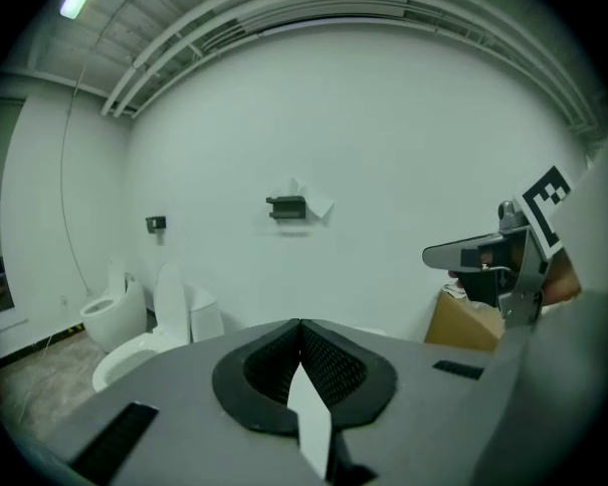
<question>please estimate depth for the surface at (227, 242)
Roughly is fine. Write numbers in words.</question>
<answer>eighty-three centimetres</answer>
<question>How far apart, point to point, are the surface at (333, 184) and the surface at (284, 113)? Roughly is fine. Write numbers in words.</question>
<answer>forty-eight centimetres</answer>
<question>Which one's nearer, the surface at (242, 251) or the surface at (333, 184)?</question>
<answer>the surface at (333, 184)</answer>
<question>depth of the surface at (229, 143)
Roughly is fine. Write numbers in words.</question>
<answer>seventy-five centimetres</answer>
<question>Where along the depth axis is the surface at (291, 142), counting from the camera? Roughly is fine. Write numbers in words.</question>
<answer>sixty-nine centimetres</answer>
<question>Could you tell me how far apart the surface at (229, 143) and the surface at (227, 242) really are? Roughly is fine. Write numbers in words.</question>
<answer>sixty centimetres</answer>
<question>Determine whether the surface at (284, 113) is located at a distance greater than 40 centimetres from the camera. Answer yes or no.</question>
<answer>yes</answer>
